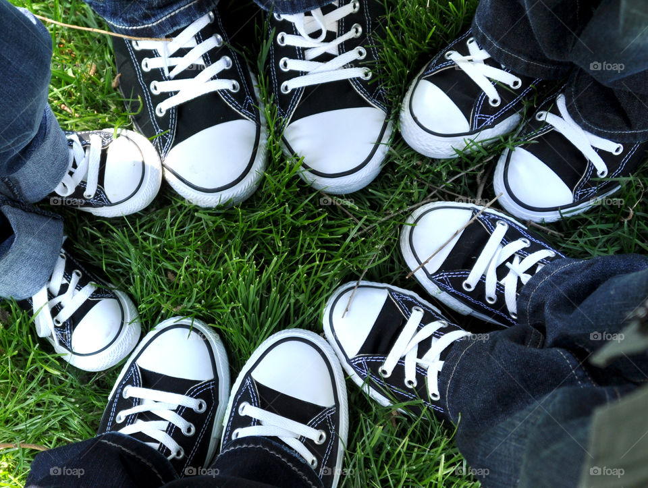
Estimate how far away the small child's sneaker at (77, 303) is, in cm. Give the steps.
Edge pixels: (41, 288), (131, 352)
True size across the view ≈ 10.6 cm
Size in pixels = √((131 - 41)² + (352 - 288)²) = 110 px
Focal length ≈ 670 px
Depth = focal length · true size / size in pixels = 670 · 10.6 / 110 = 64.6 cm
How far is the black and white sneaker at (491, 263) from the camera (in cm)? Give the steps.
Edge pixels: (400, 234), (516, 319)
True size across the view ≈ 13.8 cm
Size in pixels = √((516 - 400)² + (319 - 234)²) = 144 px
Depth = focal length · true size / size in pixels = 670 · 13.8 / 144 = 64.2 cm
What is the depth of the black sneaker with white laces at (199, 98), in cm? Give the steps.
Edge pixels: (186, 26), (233, 204)
True size across the view ≈ 17.2 cm
Size in pixels = √((233 - 186)² + (204 - 26)²) = 184 px
Depth = focal length · true size / size in pixels = 670 · 17.2 / 184 = 62.6 cm
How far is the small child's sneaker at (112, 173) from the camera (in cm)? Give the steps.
Edge pixels: (49, 195), (156, 195)
True size across the view ≈ 10.2 cm
Size in pixels = 156 - 49 = 107 px
Depth = focal length · true size / size in pixels = 670 · 10.2 / 107 = 63.9 cm
